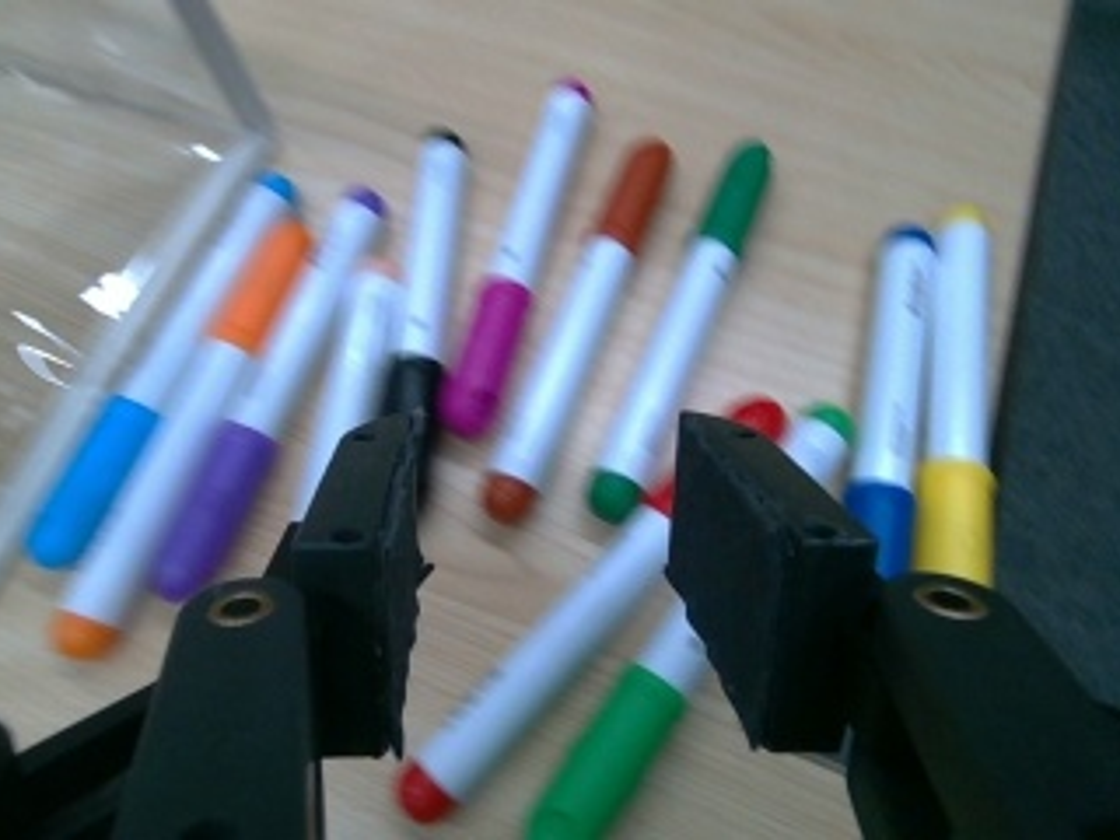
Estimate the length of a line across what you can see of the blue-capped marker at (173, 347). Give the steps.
Actual size ≈ 13.2 cm
Edges: (42, 560), (280, 177)
Size in pixels = sqrt((280 - 42)^2 + (560 - 177)^2) = 451 px
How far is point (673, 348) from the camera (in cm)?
21.3
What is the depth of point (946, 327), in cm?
21.1
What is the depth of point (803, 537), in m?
0.069
